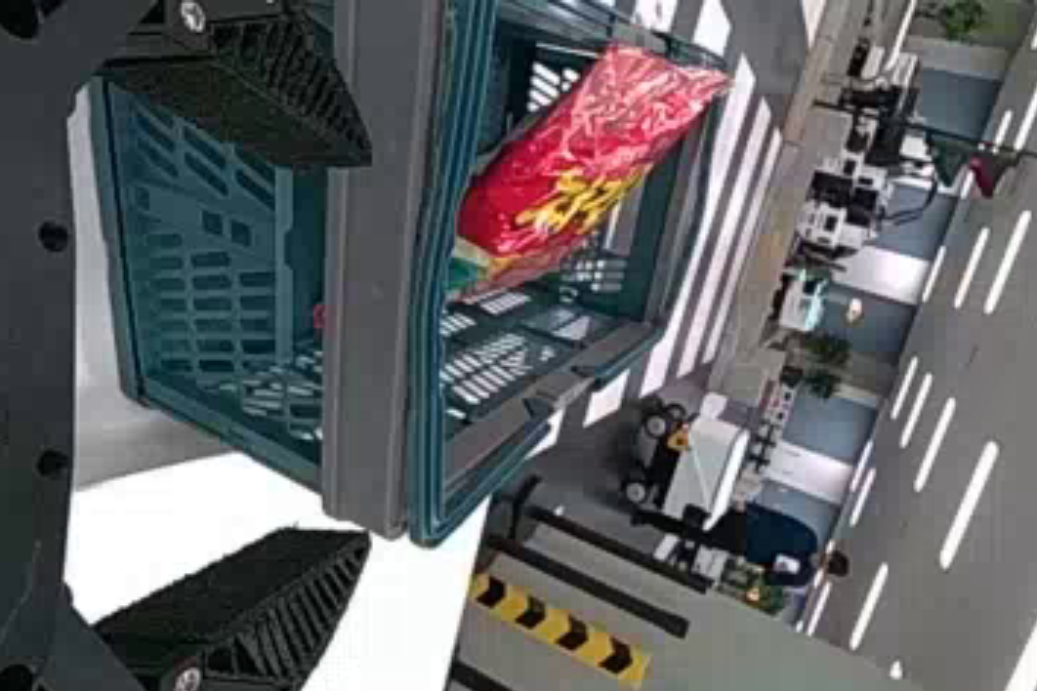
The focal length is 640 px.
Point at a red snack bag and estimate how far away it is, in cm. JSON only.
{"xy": [566, 171], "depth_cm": 31.0}
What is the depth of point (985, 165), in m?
5.50
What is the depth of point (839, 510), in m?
14.26
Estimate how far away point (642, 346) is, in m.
0.45
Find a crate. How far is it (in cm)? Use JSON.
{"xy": [224, 223], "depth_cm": 23.1}
